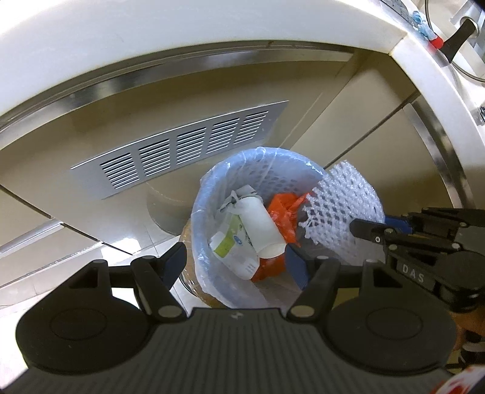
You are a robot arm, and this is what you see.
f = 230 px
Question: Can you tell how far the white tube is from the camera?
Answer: 31.4 cm

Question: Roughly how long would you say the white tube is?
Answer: 10.6 cm

